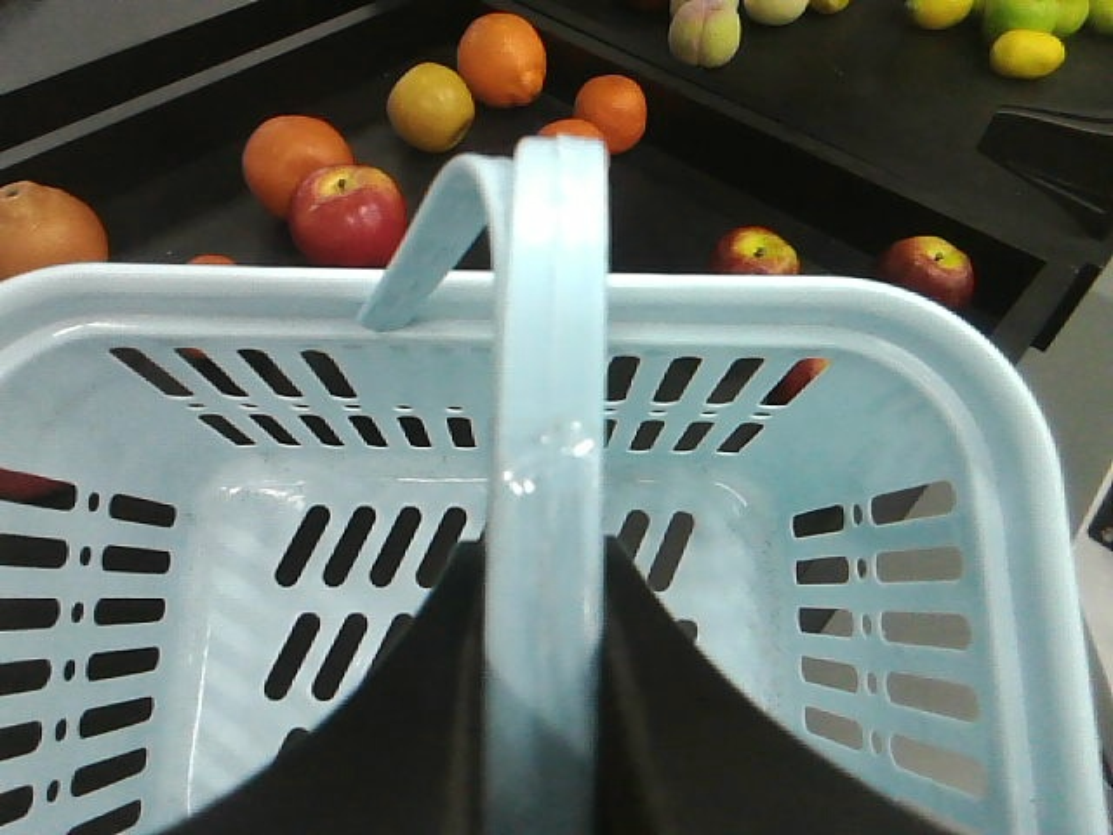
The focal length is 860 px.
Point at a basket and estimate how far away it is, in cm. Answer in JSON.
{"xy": [268, 468], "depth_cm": 33.6}
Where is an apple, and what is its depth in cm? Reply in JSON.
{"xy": [926, 265], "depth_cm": 66.9}
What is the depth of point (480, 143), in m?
0.872
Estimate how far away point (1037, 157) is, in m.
0.407
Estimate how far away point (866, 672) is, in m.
0.262
